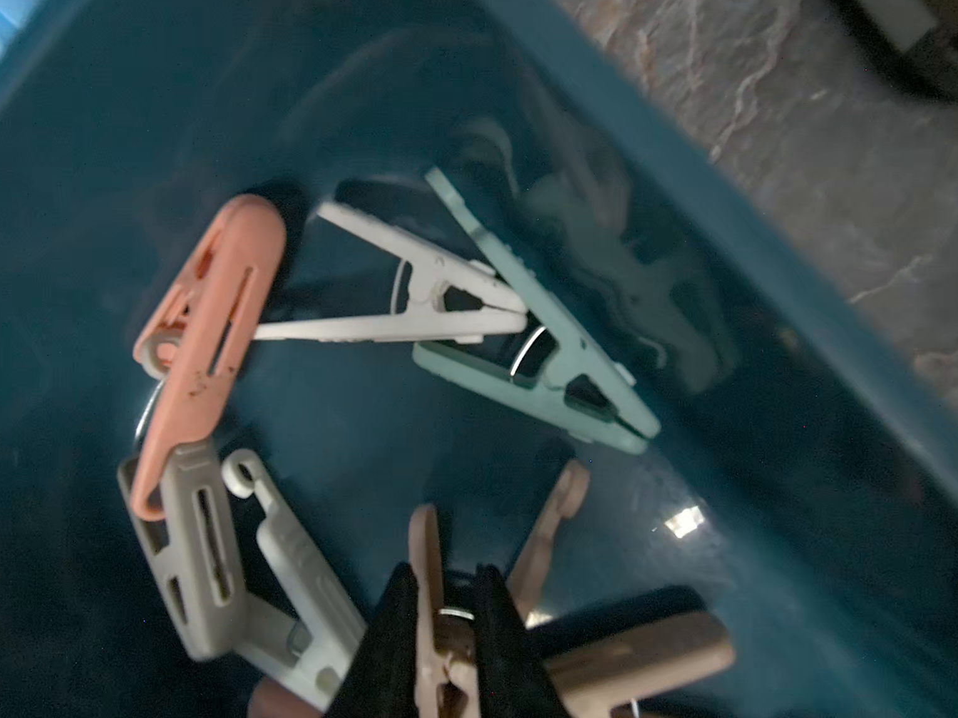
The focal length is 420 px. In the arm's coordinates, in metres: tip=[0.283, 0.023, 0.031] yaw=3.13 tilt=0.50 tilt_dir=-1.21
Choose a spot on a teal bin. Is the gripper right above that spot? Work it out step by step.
Teal bin: pixel (67, 162)
Where the gripper would land: (466, 545)
Offset right in the image: about -0.059 m
Offset up in the image: about 0.078 m
Image right, in the arm's axes = (cos(yaw), sin(yaw)) = (cos(3.13), sin(3.13)) = (-1.000, 0.012)
Image up, in the arm's axes = (-sin(yaw), cos(yaw)) = (-0.012, -1.000)
Move = offset right * image right + offset up * image up = -0.059 * (-1.000, 0.012) + 0.078 * (-0.012, -1.000) = (0.058, -0.079) m
Goal = tip + move = (0.283, 0.023) + (0.058, -0.079) = (0.341, -0.056) m
Length of the move = sqrt(0.058^2 + (-0.079)^2) = 0.098 m
Lined up (within 0.02 m)? 0.098 >= 0.02, so no
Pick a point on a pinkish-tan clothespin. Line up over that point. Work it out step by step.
Pinkish-tan clothespin: pixel (429, 551)
Where the gripper would land: (466, 545)
Offset right in the image: about -0.008 m
Offset up in the image: about 0.000 m
Image right, in the arm's axes = (cos(yaw), sin(yaw)) = (cos(3.13), sin(3.13)) = (-1.000, 0.012)
Image up, in the arm's axes = (-sin(yaw), cos(yaw)) = (-0.012, -1.000)
Move = offset right * image right + offset up * image up = -0.008 * (-1.000, 0.012) + 0.000 * (-0.012, -1.000) = (0.008, 0.000) m
Goal = tip + move = (0.283, 0.023) + (0.008, 0.000) = (0.291, 0.023) m
Length of the move = sqrt(0.008^2 + 0.000^2) = 0.008 m
Already lined up (within 0.02 m)? 0.008 < 0.02, so yes
